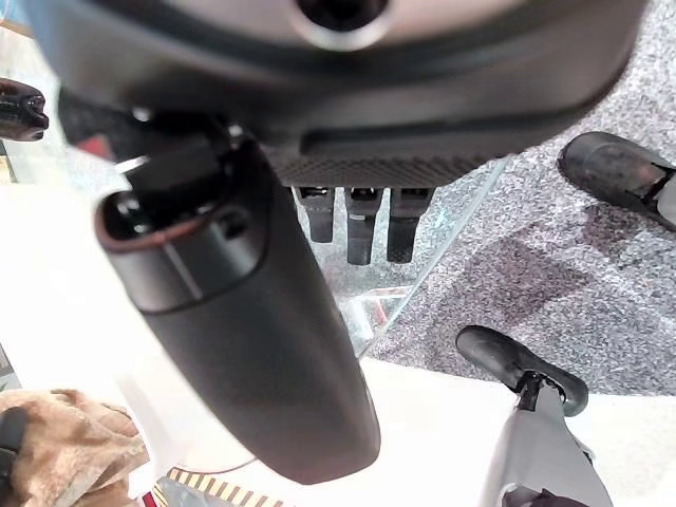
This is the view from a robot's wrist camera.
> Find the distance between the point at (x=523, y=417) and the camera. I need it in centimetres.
Roughly 37.7 cm.
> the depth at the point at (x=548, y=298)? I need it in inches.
Roughly 19.6 in.
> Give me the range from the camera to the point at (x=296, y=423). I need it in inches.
Roughly 3.3 in.
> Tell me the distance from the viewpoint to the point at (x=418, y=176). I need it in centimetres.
Roughly 8.1 cm.
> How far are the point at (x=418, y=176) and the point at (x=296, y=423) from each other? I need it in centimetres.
Roughly 7.2 cm.
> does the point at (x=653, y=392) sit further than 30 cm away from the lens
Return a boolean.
True
